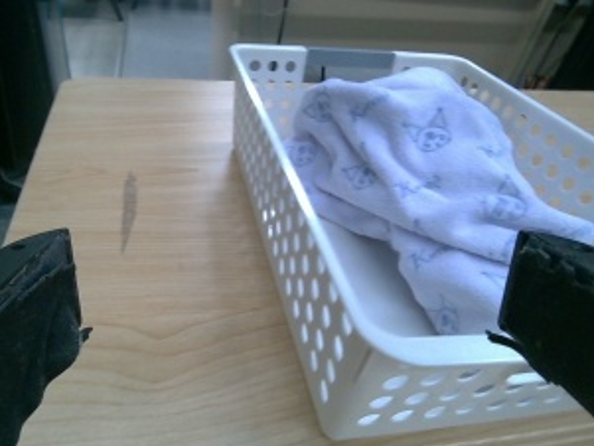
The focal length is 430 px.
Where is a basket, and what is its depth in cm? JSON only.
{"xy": [399, 379], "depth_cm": 15.0}
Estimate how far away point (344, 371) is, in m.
0.156
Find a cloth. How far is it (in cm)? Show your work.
Location: (399, 147)
Endpoints: (373, 236), (498, 122)
Apparent size = √((498 - 373)² + (236 - 122)²) = 169 px
True size ≈ 9.6 cm
Depth = focal length × true size / apparent size = 430 × 9.6 / 169 = 24.4 cm
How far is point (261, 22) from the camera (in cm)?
132.2
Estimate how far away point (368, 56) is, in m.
0.356
